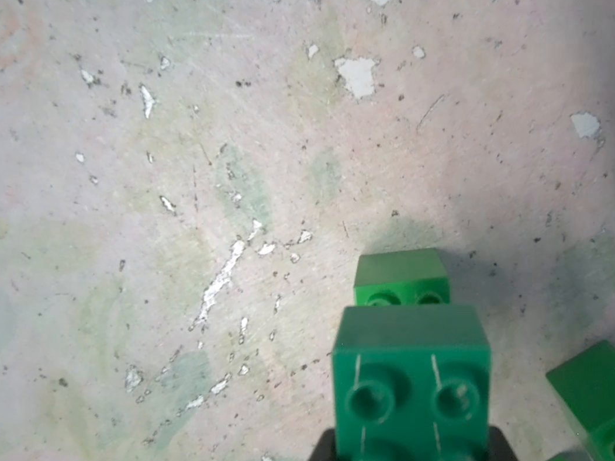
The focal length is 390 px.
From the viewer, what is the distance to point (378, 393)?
0.264 ft

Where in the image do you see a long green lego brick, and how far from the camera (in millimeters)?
(413,359), 77 millimeters

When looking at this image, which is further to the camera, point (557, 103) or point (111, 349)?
point (111, 349)

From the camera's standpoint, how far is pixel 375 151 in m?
0.16

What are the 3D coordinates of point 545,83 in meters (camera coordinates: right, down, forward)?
(0.095, -0.055, 0.139)

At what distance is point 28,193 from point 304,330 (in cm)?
11.9

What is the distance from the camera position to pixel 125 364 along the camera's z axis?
0.19m

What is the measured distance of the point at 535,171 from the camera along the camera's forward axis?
14.6 centimetres

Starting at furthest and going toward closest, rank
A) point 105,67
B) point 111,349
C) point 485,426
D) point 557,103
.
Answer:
point 111,349 → point 105,67 → point 557,103 → point 485,426

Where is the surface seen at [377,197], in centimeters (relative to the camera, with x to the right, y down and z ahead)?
(3.0, -1.2, 16.0)

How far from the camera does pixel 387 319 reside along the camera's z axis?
8.9 centimetres

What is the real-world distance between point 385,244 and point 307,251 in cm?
3.3

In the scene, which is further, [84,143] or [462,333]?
[84,143]

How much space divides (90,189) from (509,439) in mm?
204

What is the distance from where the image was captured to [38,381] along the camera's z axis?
0.20 meters

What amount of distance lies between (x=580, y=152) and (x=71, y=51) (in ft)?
0.66

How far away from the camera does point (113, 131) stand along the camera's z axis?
175mm

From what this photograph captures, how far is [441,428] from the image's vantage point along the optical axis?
0.08 meters
